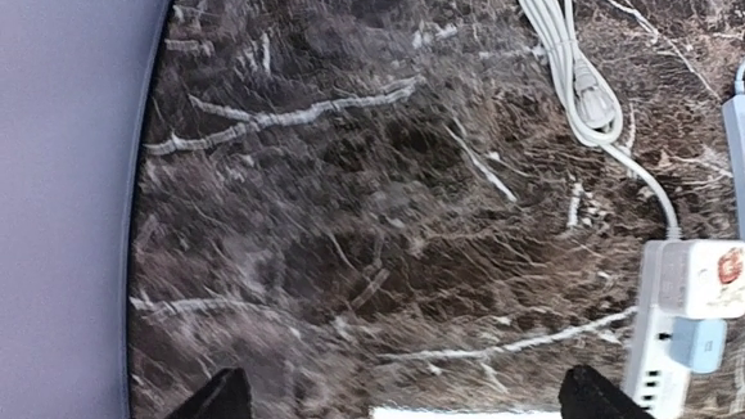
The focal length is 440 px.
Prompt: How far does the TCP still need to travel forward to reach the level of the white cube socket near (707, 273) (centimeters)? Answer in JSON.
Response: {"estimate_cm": 13.5}

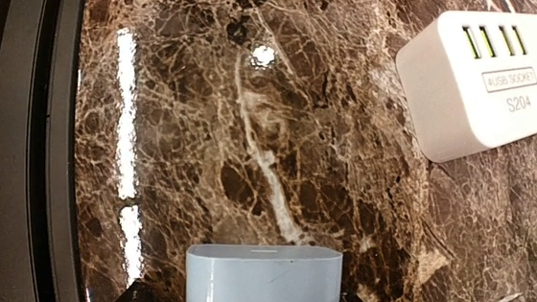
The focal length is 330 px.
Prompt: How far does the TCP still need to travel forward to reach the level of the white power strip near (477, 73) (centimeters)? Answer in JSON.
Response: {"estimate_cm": 2.5}

